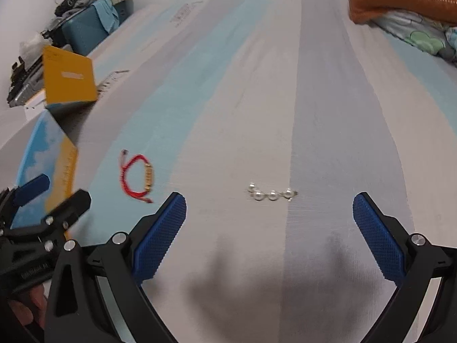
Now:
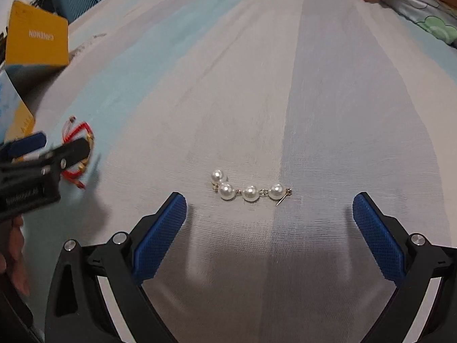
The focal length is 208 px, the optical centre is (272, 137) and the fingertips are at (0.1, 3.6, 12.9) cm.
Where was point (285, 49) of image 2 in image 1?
[289, 87]
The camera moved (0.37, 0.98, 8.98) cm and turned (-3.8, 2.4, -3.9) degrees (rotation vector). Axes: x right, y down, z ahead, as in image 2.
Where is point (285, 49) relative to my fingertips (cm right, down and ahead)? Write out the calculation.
Same point in image 1: (289, 87)
Lens distortion: too large to triangulate
Estimated depth ~ 25.8 cm
Right of the camera ~ 1.8 cm
Down from the camera ~ -11.6 cm
Offset = (right, down, depth) - fingertips = (1.8, -11.6, 25.8) - (0.1, 3.6, 12.9) = (1.7, -15.2, 12.9) cm
Between the fingers? no
